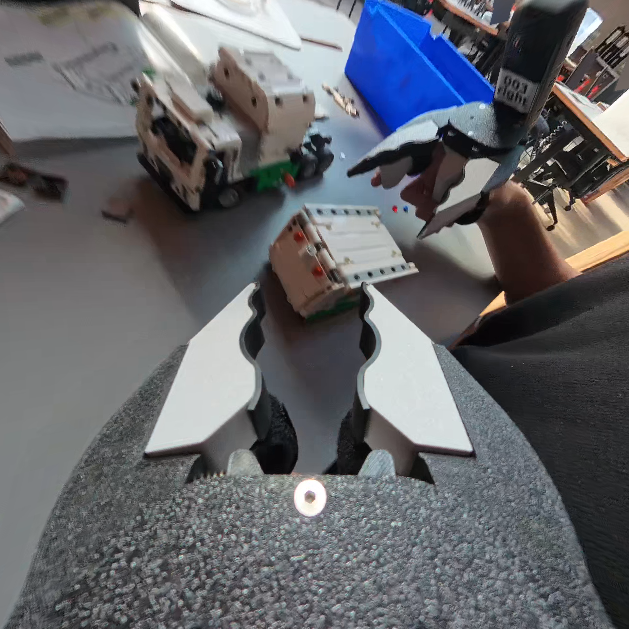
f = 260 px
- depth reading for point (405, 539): 4.5 centimetres
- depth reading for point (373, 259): 22.2 centimetres
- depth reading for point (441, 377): 8.0 centimetres
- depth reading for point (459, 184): 23.8 centimetres
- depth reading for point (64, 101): 22.9 centimetres
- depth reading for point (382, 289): 30.0 centimetres
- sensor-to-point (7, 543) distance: 12.3 centimetres
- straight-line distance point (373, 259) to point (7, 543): 26.5 centimetres
